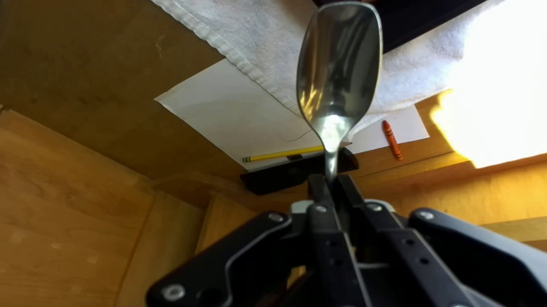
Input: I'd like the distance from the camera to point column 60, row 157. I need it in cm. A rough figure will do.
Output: approx. 51 centimetres
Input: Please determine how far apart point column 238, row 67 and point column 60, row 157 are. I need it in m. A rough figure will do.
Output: approx. 0.36 metres
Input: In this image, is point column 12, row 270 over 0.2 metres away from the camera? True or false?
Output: true
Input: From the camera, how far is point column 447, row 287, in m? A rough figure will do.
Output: approx. 0.08 metres
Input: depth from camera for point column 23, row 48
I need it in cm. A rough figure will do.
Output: approx. 36 centimetres
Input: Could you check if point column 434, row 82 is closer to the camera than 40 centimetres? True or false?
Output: true
